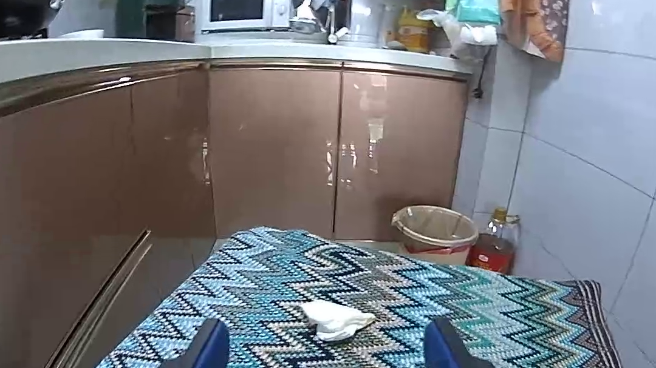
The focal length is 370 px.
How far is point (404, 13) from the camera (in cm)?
146.7
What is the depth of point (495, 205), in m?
1.200
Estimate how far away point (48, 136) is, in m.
0.361
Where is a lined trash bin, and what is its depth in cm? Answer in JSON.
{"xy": [435, 224], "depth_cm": 127.7}
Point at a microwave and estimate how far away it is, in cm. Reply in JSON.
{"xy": [252, 5], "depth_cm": 147.3}
